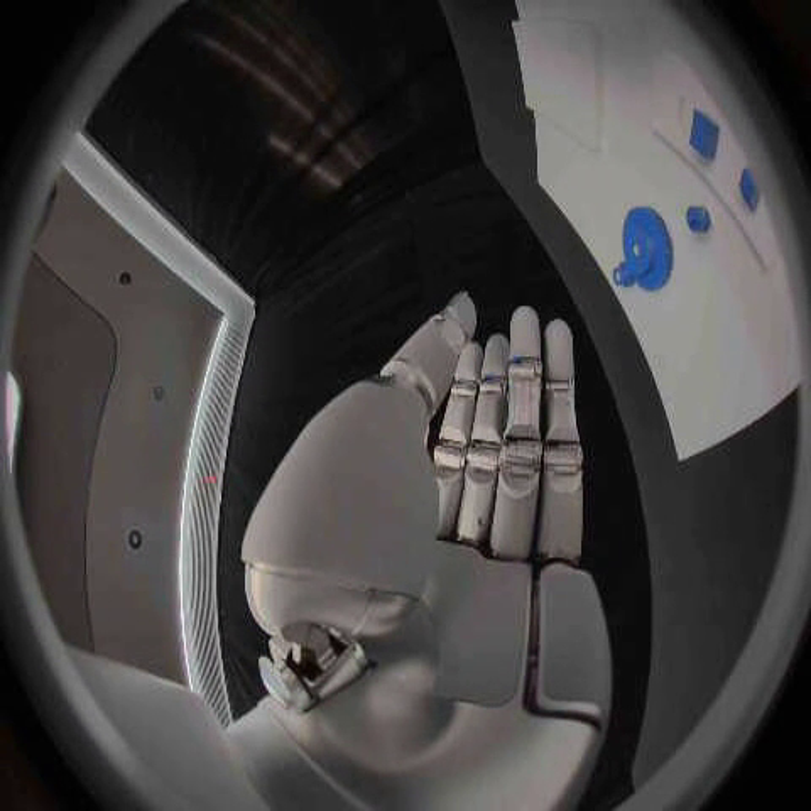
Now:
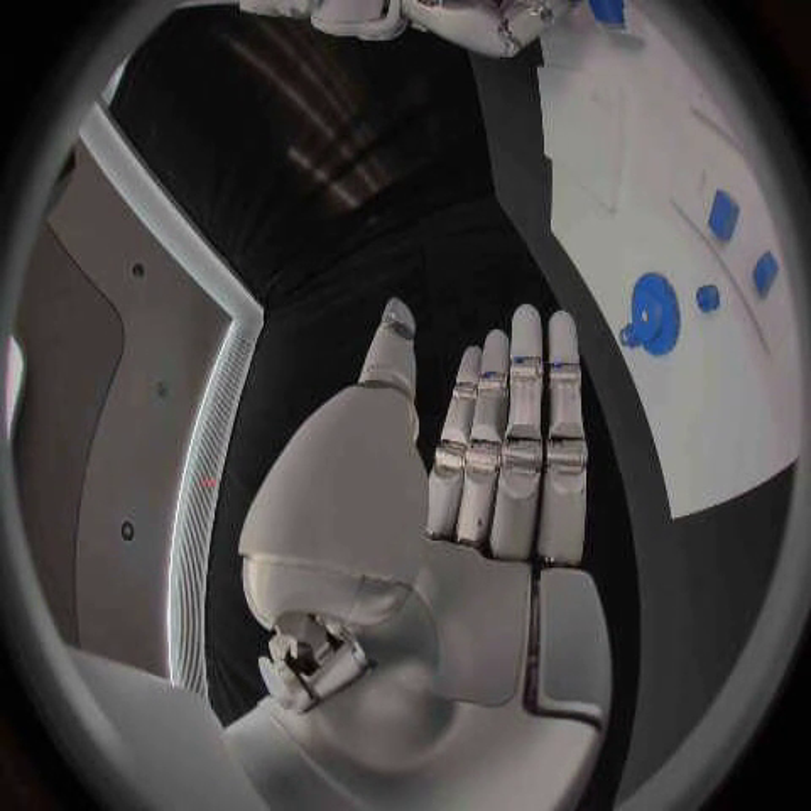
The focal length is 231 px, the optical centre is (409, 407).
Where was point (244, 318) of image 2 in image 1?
[235, 311]
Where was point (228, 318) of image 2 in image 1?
[219, 313]
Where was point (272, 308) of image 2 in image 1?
[263, 298]
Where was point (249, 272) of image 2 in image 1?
[237, 266]
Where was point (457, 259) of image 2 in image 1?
[445, 227]
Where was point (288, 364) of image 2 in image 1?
[282, 351]
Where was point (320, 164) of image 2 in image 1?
[300, 148]
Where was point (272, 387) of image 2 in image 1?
[268, 377]
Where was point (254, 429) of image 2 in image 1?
[252, 421]
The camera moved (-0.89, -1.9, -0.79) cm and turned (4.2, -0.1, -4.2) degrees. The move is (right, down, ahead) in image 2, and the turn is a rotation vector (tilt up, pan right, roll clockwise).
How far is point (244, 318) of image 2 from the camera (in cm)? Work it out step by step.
In image 1: (235, 311)
Lens distortion: too large to triangulate
Estimated depth ≈ 145.8 cm
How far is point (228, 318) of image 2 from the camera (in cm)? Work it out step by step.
In image 1: (219, 313)
Lens distortion: too large to triangulate
Estimated depth ≈ 136.5 cm
